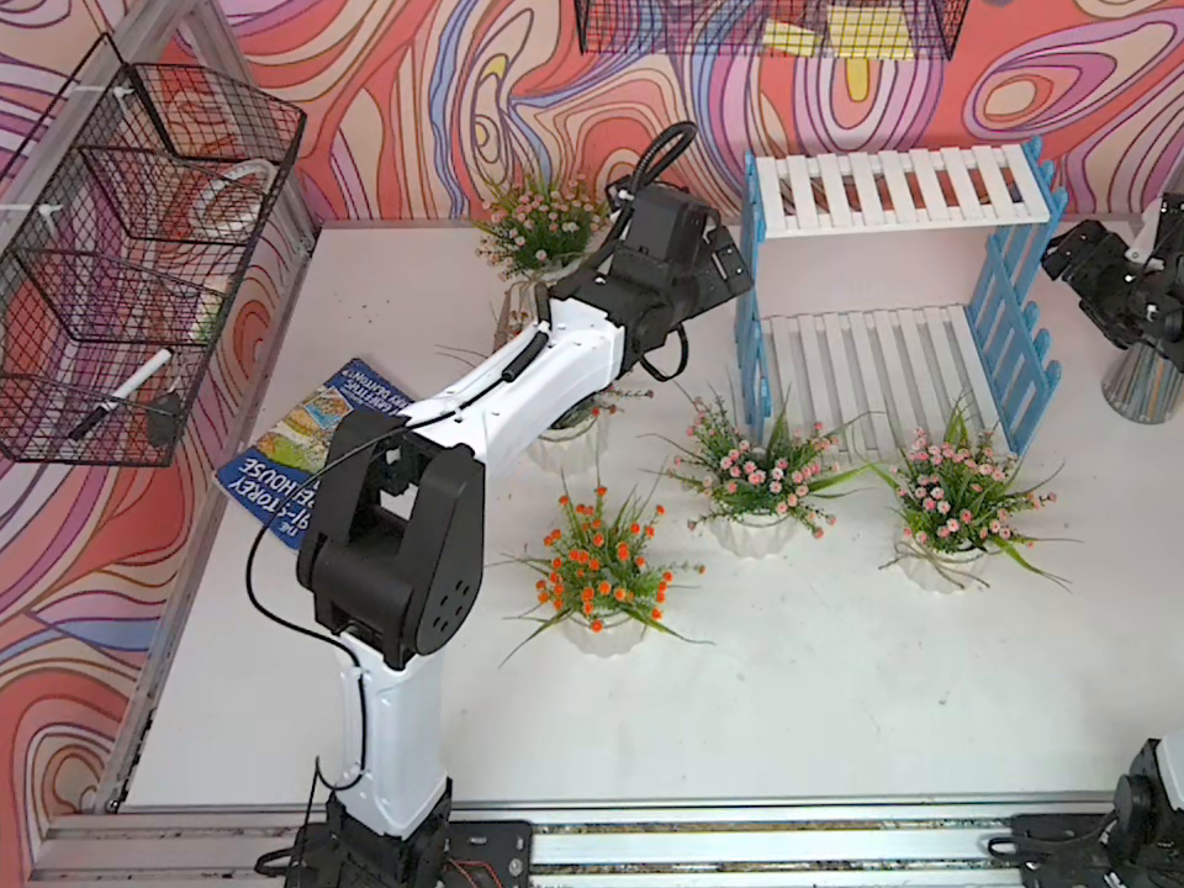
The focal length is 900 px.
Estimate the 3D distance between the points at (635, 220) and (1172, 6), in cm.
72.4
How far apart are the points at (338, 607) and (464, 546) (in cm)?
9.1
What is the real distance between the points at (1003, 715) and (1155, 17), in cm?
78.5
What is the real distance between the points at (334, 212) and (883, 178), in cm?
77.5
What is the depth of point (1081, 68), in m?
1.105
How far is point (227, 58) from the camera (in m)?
1.032
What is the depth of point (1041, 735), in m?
0.827
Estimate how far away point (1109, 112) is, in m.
1.148
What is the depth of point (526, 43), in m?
1.062
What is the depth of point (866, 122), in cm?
116.1
